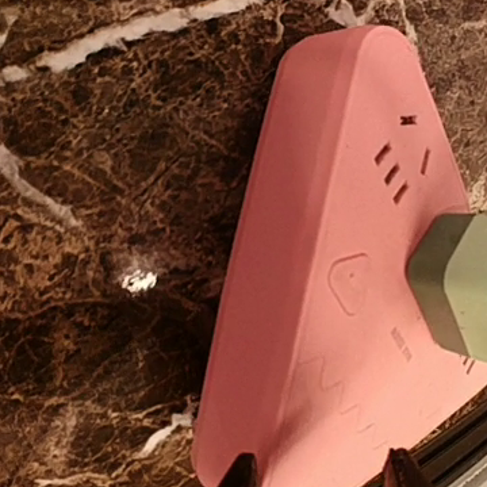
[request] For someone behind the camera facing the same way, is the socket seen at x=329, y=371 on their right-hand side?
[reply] yes
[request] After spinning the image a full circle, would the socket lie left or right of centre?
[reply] right
